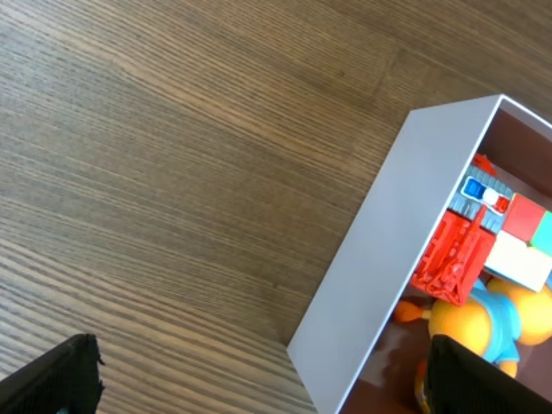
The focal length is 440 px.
Estimate how far from the lens the surface at (409, 44) is.
A) 148 millimetres
B) 297 millimetres
Answer:
B) 297 millimetres
Estimate the camera's range to the surface at (451, 120).
A) 972 millimetres
B) 487 millimetres
C) 1940 millimetres
D) 244 millimetres
Answer:
D) 244 millimetres
Range to the surface at (500, 266)?
A) 419 millimetres
B) 270 millimetres
Answer:
B) 270 millimetres
